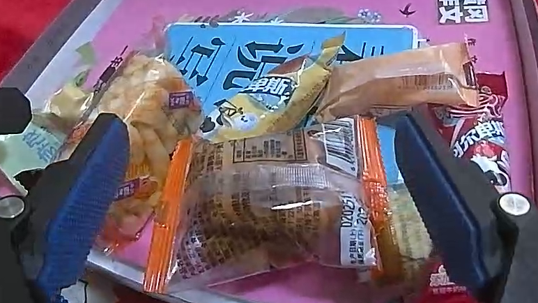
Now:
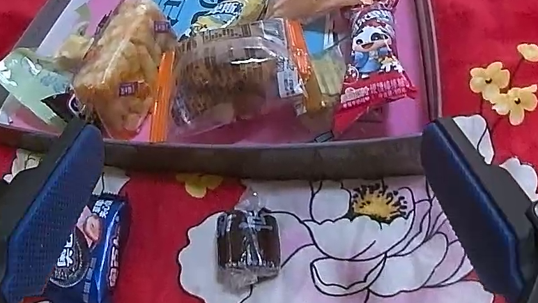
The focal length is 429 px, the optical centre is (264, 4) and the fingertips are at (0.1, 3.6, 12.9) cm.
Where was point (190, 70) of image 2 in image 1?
[209, 207]
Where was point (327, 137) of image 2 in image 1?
out of view
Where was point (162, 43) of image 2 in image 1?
[179, 122]
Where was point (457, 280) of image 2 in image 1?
out of view
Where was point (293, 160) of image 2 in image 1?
out of view
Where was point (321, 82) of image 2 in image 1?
[401, 236]
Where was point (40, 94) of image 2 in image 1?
[18, 161]
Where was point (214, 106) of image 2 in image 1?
[240, 254]
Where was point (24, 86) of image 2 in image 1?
[2, 145]
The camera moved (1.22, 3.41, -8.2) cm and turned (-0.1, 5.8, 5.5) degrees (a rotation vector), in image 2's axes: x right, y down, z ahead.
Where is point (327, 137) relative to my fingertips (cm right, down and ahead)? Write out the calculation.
Same point in image 1: out of view, so can't triangulate
Estimated depth ≈ 20.3 cm
Right of the camera ≈ 3.1 cm
Down from the camera ≈ 6.6 cm
From the fingertips = (right, down, depth) - fingertips = (3.1, 6.6, 20.3) - (0.1, 3.6, 12.9) = (3.0, 3.0, 7.4) cm
Is that point where the fingertips would close? no
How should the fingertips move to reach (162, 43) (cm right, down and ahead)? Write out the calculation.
Same point in image 1: (179, 122)
Lens distortion: small
Without the rotation = (179, 122) rotated by (0.1, -5.8, -5.5) degrees = (145, 134)
Shift in y = 134 - 43 = 91 px
Pixels from centre = 134 - 4 = 130 px
Depth = (focal length × move down - pixels from centre × move ahead) / shift = (429 × 3.41 - 130 × (-8.2)) / 91 = (1462.89 - (-1066)) / 91 = 2528.89 / 91 = 27.8 cm
Right of the camera ≈ -6.8 cm
Down from the camera ≈ 2.6 cm
From the fingertips = (right, down, depth) - fingertips = (-6.8, 2.6, 27.8) - (0.1, 3.6, 12.9) = (-6.9, -1.0, 14.9) cm
Is that point where the fingertips would close? no
